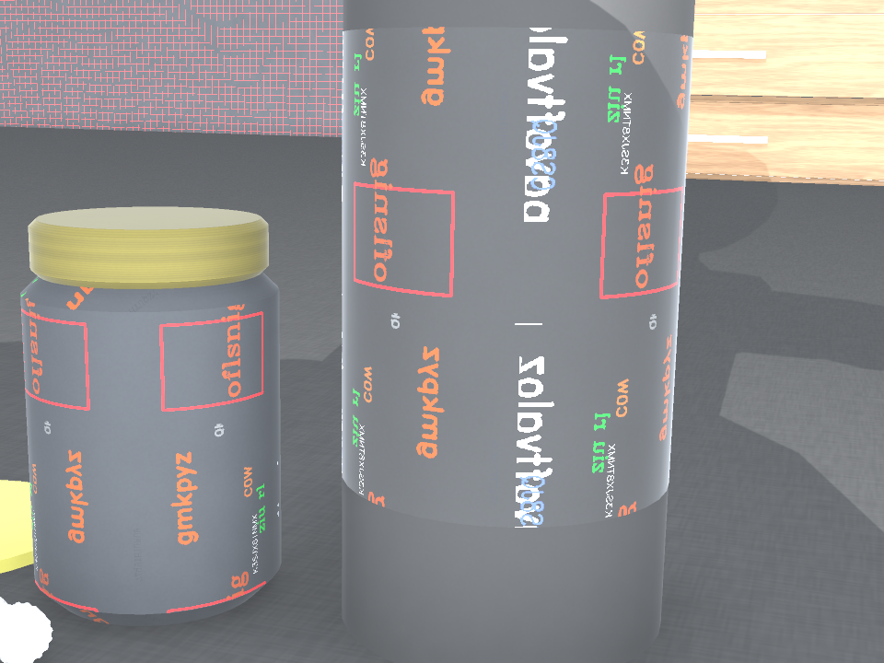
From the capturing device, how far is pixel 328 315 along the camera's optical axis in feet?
2.550

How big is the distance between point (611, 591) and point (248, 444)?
4.03 inches

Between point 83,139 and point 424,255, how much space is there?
2.964 m

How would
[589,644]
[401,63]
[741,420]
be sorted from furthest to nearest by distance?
[741,420], [589,644], [401,63]

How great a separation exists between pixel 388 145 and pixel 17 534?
185mm

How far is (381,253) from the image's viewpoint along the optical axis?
0.294m

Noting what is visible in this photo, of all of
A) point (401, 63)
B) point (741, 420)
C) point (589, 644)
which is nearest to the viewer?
point (401, 63)

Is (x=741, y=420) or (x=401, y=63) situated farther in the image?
(x=741, y=420)

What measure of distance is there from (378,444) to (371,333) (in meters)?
0.027

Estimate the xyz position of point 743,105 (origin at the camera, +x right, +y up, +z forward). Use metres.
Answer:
(0.490, 0.367, 2.005)

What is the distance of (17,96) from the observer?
12.455 feet

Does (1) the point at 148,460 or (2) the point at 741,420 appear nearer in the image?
(1) the point at 148,460

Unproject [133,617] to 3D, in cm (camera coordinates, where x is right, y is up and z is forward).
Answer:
(-8.1, -7.5, 32.3)

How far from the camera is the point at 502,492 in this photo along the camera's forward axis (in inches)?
11.43

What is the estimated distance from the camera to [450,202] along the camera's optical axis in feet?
0.919

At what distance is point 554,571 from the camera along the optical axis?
29.6cm

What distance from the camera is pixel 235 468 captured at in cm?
32.5

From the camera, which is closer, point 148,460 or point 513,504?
point 513,504

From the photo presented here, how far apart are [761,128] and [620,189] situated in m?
1.810

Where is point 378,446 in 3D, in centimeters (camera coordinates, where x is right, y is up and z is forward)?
(-1.5, -2.8, 30.3)

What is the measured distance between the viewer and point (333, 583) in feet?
1.177

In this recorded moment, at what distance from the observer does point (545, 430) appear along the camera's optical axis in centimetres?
28.8

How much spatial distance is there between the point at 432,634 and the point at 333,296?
1.839ft
